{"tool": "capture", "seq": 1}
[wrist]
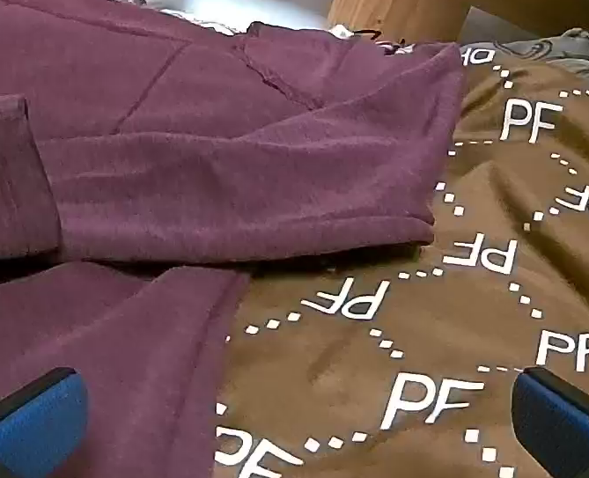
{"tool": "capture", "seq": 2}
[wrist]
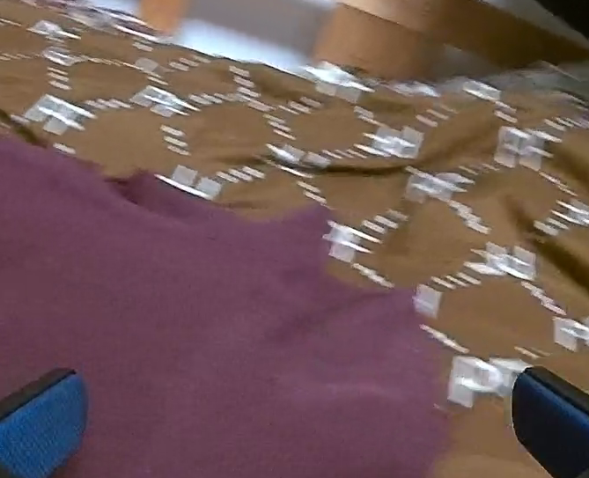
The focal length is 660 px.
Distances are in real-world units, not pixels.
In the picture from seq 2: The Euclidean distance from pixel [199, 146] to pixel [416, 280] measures one hundred sixty-four millimetres.
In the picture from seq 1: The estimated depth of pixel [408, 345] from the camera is two hundred sixty-two millimetres.
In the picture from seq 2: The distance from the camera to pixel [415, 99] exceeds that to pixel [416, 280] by one hundred five millimetres.
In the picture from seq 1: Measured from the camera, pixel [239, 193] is three hundred ten millimetres away.
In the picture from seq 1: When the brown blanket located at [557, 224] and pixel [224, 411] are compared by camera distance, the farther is the brown blanket located at [557, 224].
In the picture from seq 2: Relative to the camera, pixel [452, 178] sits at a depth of four hundred twenty-one millimetres.
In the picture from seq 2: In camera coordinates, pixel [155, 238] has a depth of three hundred twenty-six millimetres.
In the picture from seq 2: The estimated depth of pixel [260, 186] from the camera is four hundred fourteen millimetres.
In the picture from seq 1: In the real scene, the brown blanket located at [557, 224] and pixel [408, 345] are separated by one hundred three millimetres, point to point.
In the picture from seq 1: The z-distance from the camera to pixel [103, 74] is three hundred seventy-nine millimetres.
